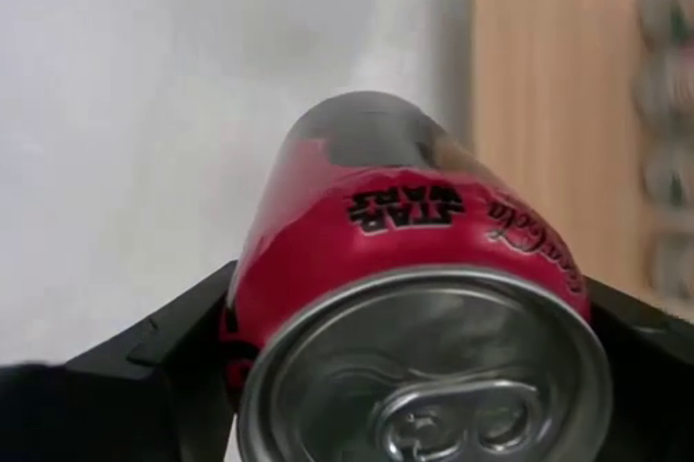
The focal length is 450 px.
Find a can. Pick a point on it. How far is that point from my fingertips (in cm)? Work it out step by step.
Where the fingertips would meet: at (393, 291), depth ≈ 10.9 cm
Can: at (406, 316), depth ≈ 6.8 cm
Forward = object depth − fingertip depth = 6.8 − 10.9 = -4.1 cm
Right of the fingertips ≈ -0.2 cm
Down from the fingertips ≈ -0.3 cm
Distance = √(forward² + right² + down²) = √((-4.1)² + (-0.2)² + (-0.3)²) = 4.1 cm
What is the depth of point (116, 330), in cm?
30.0
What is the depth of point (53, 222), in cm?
28.9
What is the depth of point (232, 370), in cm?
7.3
